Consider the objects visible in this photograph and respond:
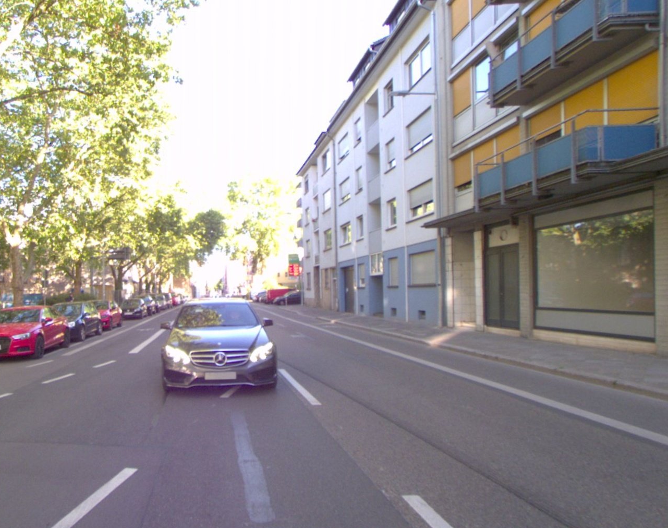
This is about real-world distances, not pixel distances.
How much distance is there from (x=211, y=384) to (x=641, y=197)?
961 cm

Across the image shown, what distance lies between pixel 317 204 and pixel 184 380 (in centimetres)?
3564

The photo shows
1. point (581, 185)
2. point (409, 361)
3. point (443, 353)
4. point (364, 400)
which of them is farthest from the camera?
point (443, 353)

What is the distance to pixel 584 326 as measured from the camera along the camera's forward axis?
1318 cm

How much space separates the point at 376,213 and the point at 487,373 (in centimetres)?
1778

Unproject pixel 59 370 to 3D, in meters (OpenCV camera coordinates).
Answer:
(-6.39, 2.46, 9.73)

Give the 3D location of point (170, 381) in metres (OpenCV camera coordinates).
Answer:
(-2.42, 1.74, 6.57)

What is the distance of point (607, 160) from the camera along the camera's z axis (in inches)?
431

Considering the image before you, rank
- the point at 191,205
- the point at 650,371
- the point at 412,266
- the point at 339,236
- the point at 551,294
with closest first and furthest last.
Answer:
the point at 650,371, the point at 551,294, the point at 412,266, the point at 339,236, the point at 191,205

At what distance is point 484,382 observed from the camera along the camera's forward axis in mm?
9654

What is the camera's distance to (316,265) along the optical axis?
40830 millimetres

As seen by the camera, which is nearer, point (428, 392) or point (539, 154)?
point (428, 392)

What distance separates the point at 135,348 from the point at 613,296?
13493 mm

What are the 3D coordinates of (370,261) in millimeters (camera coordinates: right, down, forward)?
(1578, -56, 27582)

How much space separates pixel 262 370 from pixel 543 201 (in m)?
8.61

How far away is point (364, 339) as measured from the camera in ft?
57.1

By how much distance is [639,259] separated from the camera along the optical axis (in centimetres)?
1548

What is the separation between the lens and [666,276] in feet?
36.3

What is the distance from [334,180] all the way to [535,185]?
76.6 ft

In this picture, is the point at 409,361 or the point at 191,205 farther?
the point at 191,205

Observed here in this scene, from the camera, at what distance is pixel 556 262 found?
48.9 feet

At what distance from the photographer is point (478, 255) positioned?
17153 millimetres

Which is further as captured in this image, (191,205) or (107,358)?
(191,205)
